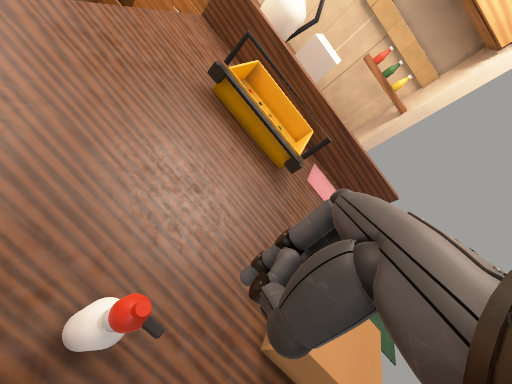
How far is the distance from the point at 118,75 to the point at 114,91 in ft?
0.25

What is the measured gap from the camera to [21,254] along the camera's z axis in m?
0.41

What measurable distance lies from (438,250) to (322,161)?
4.893 ft

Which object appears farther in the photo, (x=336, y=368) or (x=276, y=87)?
(x=276, y=87)

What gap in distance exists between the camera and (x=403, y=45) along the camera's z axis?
1964mm

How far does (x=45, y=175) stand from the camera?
48.8 cm

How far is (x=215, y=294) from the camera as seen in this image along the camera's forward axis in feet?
2.05

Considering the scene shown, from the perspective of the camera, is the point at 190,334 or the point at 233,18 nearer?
the point at 190,334

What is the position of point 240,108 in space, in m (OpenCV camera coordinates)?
(-0.068, -0.369, 1.038)

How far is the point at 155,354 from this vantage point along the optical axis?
1.571ft

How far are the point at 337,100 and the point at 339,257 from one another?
2663mm

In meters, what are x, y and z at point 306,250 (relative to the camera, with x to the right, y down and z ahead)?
(0.030, 0.035, 0.140)

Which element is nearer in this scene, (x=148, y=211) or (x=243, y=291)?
(x=148, y=211)

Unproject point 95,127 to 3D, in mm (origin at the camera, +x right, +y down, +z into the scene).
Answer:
(-414, -166, 607)

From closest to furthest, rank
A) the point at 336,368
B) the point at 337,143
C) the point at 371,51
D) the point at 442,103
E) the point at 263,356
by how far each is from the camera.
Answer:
the point at 336,368 → the point at 263,356 → the point at 337,143 → the point at 442,103 → the point at 371,51

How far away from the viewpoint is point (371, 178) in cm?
142.9

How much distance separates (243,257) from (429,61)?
230.8 cm

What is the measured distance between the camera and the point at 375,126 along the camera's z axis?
2157 mm

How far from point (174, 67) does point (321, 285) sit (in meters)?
1.07

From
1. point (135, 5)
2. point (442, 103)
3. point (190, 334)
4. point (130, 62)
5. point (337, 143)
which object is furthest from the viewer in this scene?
point (442, 103)

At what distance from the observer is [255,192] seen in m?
0.93

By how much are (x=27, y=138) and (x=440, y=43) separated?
8.786 ft

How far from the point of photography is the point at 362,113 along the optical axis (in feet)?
7.86
